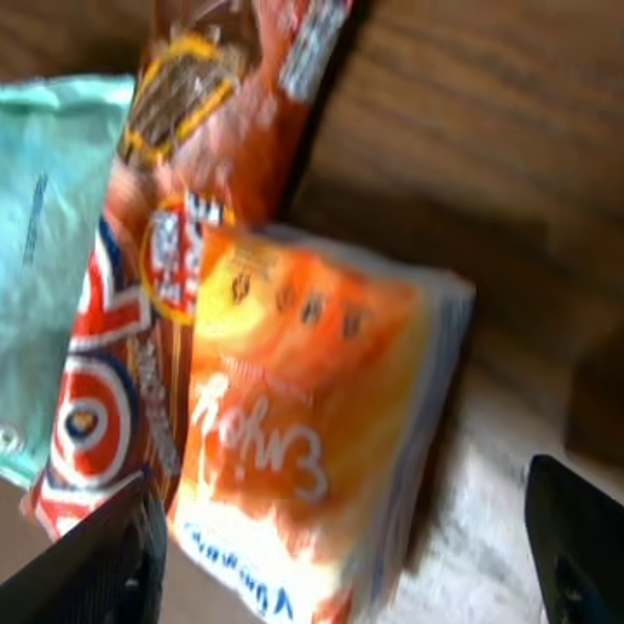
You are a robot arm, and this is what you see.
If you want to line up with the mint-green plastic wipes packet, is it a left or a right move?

left

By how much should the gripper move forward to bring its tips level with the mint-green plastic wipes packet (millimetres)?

around 61 millimetres

